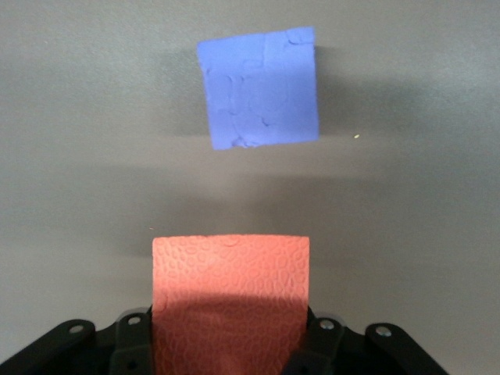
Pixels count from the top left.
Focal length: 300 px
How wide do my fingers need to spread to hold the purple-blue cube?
61 mm.
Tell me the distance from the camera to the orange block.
113 mm.
